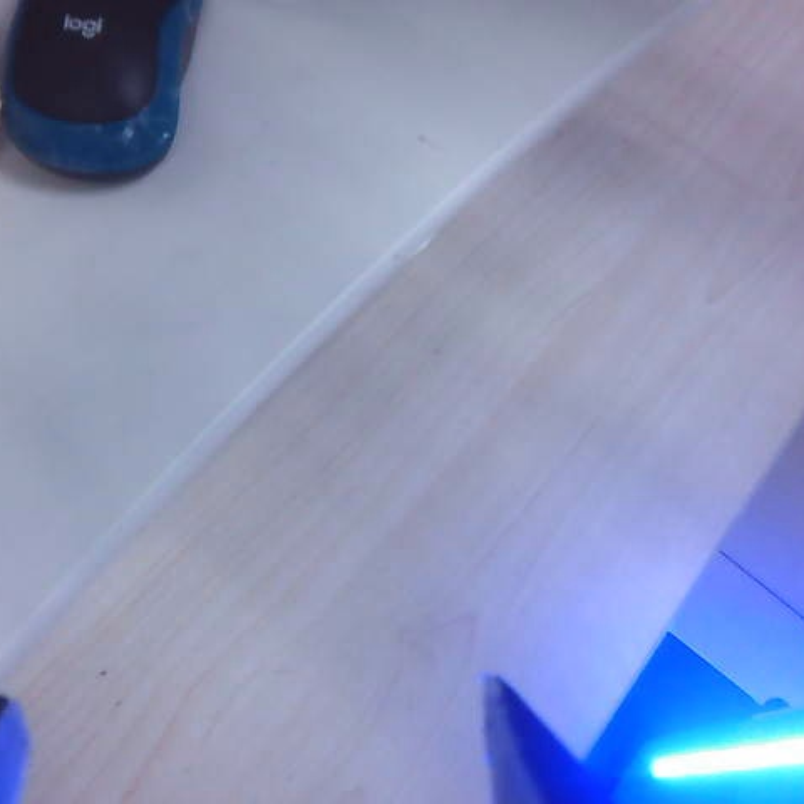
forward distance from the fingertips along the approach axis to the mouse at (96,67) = 18 centimetres
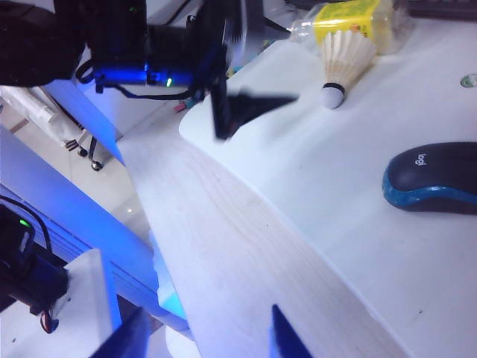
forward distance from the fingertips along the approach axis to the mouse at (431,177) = 16 centimetres
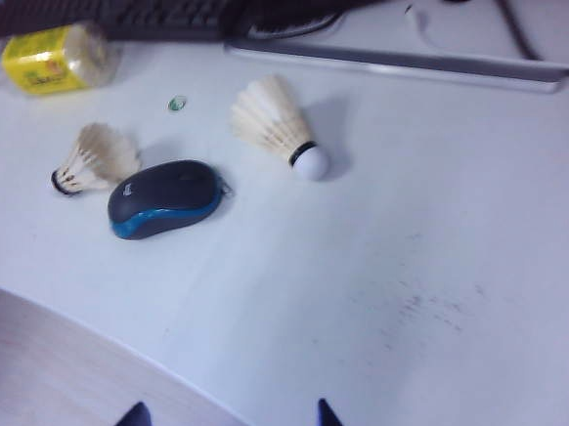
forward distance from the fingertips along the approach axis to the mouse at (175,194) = 25 centimetres
